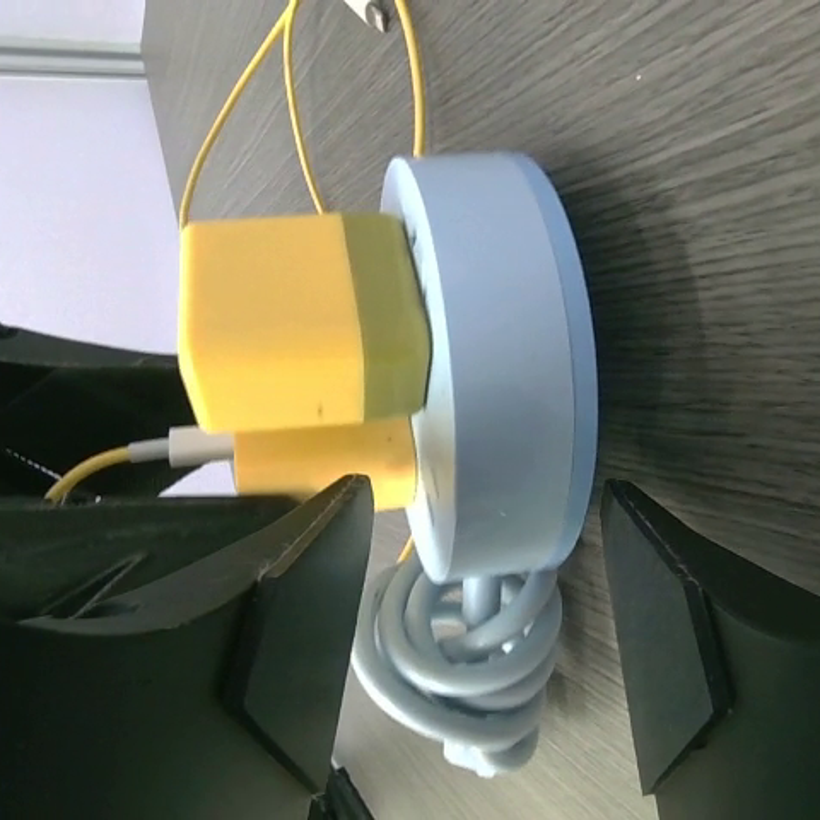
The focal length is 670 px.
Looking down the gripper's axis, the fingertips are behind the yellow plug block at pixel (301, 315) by 9 millimeters.
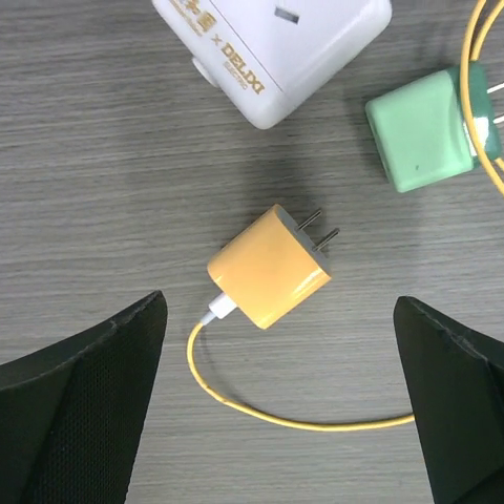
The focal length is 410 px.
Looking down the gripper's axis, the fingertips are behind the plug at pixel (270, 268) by 32 millimeters.
